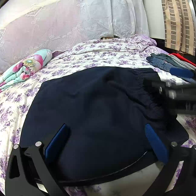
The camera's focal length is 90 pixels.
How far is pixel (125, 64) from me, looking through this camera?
Its depth is about 0.381 meters.
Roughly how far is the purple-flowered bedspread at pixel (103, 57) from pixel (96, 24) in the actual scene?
Around 0.393 meters.
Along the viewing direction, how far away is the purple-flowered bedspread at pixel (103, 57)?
Close to 0.549 meters.
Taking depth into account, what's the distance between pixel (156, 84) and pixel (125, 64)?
~0.319 meters
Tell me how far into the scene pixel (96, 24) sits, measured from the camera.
Pixel (96, 24) sits about 0.619 meters away.
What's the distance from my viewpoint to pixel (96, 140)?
Close to 0.092 meters.
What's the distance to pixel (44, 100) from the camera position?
Somewhere near 0.145 meters.
